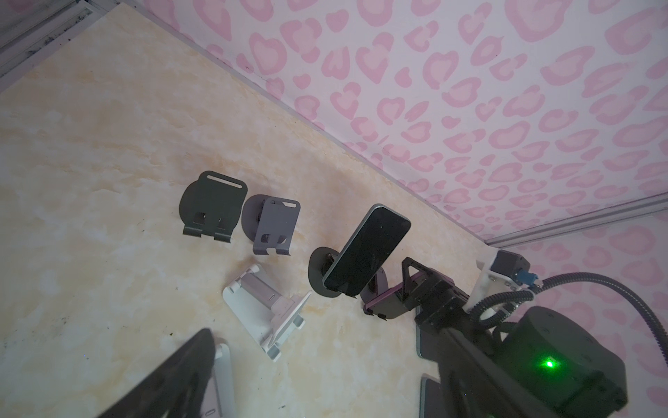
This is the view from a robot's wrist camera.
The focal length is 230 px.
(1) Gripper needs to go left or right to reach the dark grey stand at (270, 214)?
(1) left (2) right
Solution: 1
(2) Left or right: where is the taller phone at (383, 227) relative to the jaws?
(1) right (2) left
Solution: 1
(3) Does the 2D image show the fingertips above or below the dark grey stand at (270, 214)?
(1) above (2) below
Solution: 2
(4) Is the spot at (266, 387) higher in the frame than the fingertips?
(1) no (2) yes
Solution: 1
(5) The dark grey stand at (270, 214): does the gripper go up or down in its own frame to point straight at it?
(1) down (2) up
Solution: 1
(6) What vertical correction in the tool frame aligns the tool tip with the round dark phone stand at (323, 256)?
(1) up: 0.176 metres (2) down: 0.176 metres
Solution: 2
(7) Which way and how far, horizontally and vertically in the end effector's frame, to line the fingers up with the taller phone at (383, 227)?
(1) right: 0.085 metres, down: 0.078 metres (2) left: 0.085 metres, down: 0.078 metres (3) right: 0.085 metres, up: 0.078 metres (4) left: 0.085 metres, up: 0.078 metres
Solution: 1
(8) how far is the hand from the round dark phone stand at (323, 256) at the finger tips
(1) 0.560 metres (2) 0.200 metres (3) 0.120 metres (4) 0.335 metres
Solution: 4
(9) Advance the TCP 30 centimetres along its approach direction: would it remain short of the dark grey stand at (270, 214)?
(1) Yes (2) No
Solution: 2
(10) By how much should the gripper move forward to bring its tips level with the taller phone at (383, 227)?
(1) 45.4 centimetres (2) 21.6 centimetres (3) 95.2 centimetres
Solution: 2
